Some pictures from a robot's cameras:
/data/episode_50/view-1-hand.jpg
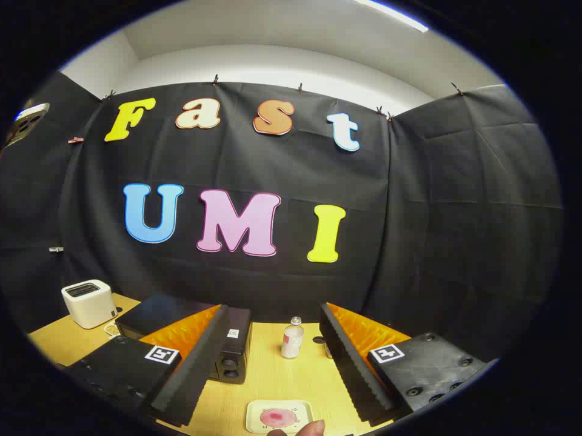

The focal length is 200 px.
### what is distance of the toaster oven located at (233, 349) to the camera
12.1 in

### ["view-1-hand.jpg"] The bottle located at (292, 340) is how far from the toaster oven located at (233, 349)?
8.8 in

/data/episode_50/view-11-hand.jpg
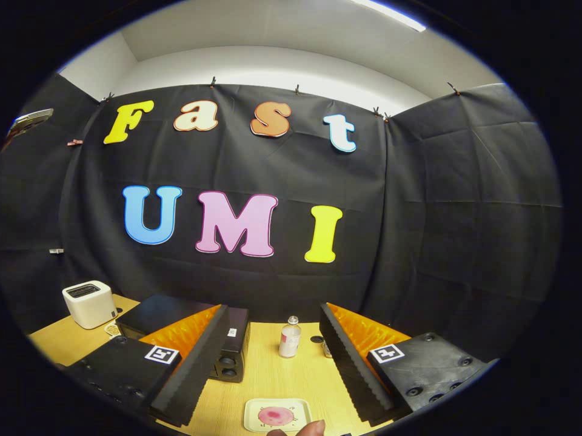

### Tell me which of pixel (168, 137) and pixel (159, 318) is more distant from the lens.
Pixel (168, 137)

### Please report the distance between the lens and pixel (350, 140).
38.4 in

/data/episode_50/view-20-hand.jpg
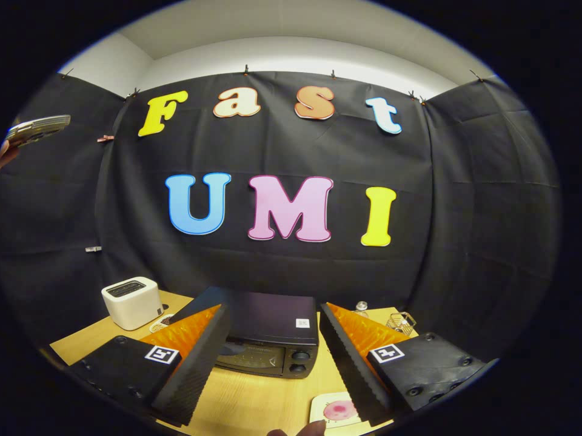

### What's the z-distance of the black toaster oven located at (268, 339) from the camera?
12.0 in

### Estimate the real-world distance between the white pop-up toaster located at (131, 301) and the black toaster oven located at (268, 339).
17.7 in

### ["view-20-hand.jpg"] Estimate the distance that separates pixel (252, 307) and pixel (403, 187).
34.2 in

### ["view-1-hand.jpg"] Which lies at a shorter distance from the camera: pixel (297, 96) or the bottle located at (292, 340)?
The bottle located at (292, 340)

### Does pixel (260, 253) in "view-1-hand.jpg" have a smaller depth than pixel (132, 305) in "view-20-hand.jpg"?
No

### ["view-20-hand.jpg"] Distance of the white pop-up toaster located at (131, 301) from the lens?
15.7 in

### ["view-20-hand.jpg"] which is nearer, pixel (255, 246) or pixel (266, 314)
Pixel (266, 314)

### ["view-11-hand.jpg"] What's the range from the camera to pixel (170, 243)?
30.2 in

